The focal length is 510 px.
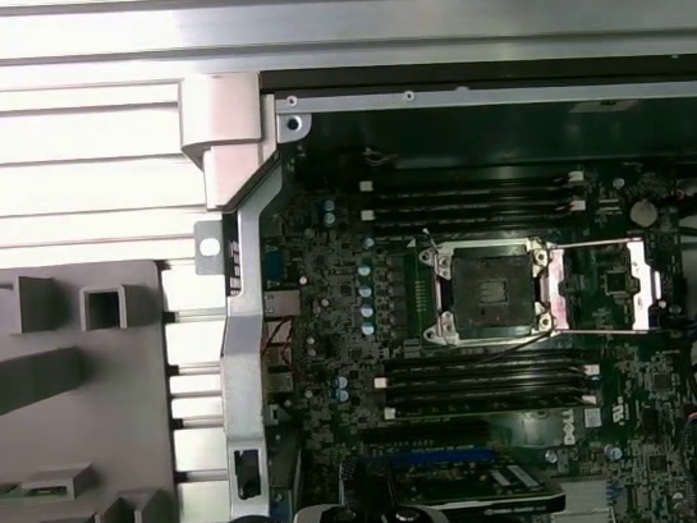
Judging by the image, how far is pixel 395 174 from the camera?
0.364 m

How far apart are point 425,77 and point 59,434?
1.137ft

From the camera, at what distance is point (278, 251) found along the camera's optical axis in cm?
35.7

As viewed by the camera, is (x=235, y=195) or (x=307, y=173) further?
(x=307, y=173)

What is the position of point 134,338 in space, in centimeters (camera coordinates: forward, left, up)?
(36.5, 15.7, -5.6)

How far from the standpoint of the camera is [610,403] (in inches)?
14.31

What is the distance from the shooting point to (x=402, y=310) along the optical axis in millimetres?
355

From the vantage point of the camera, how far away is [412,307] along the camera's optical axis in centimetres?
36.0

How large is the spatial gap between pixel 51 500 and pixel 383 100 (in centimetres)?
33.8

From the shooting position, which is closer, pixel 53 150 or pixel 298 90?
pixel 298 90

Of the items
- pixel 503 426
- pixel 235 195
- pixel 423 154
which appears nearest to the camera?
pixel 235 195

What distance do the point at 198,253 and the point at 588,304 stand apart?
0.925 feet

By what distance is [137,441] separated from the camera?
359 millimetres

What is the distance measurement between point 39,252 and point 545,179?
0.376 metres

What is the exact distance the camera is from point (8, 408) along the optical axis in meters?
0.276

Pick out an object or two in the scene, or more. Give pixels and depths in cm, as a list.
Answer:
- socket (490,296): 36.2 cm

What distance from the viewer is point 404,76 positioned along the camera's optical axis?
8.53 inches

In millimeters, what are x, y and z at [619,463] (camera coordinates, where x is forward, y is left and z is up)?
(361, -195, -145)
